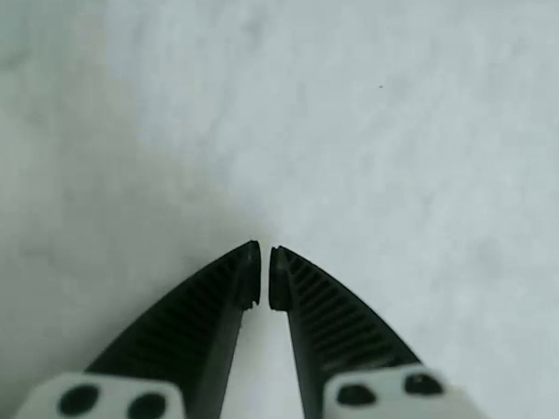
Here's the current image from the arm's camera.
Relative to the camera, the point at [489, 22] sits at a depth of 5.6 in.
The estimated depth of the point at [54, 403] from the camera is 2.8 in.
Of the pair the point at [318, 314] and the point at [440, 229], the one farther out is the point at [440, 229].
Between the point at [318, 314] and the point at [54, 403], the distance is 2.2 in.
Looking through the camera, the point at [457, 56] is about 5.6 in away.
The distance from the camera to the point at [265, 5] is 5.5 in.
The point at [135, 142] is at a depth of 5.4 in.
